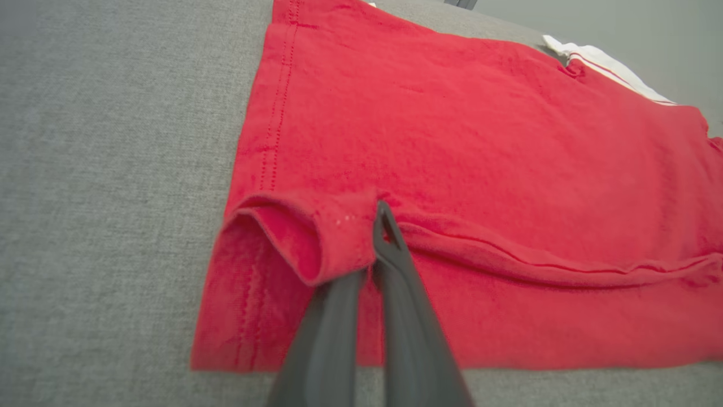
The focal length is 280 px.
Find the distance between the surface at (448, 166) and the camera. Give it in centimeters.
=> 15.6
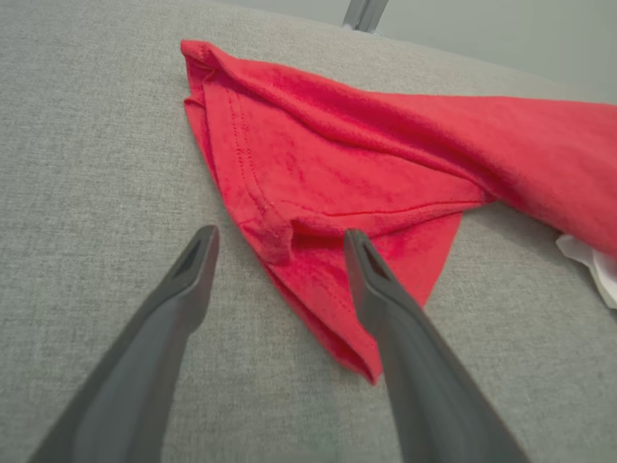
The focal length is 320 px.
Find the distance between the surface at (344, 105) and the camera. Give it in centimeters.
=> 17.2
